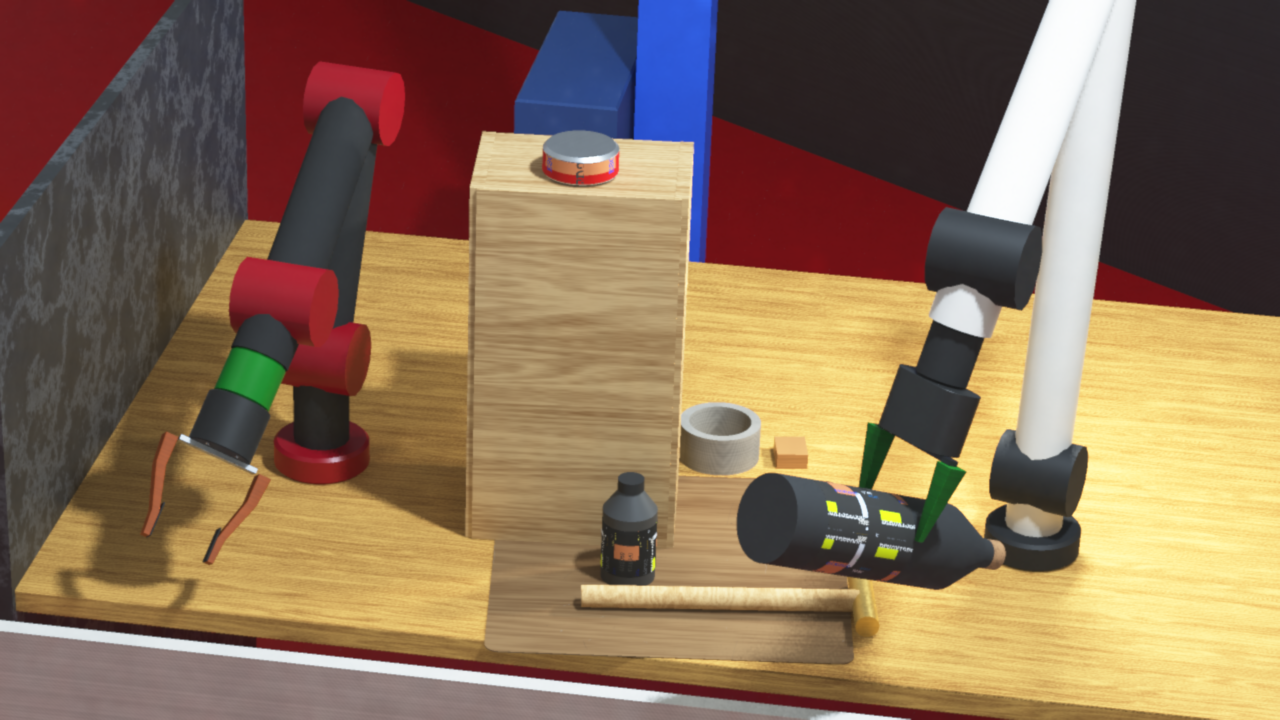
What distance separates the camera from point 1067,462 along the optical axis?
373.2 centimetres

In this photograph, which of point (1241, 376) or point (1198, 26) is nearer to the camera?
point (1241, 376)

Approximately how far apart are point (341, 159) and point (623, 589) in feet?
1.923

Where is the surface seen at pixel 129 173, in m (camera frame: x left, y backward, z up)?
(0.614, -3.962, 0.224)

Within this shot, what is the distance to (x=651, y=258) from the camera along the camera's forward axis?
3.629m

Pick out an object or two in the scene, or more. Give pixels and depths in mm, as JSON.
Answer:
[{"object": "can", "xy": [580, 158], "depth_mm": 3602}]

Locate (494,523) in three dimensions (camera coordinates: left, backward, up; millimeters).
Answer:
(167, -3790, -188)

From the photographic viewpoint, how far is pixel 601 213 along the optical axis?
3.608 meters

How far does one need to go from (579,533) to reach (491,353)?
0.817 feet

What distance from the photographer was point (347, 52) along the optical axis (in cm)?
746.4

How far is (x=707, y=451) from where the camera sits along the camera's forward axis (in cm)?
394.6

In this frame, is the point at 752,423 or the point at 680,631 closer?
the point at 680,631

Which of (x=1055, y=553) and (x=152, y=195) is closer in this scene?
(x=1055, y=553)

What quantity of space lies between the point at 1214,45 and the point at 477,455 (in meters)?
2.885

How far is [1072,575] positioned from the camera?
3.776 metres

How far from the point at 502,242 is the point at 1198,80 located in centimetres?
295.7

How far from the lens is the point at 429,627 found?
11.893ft

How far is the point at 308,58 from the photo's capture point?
292.26 inches
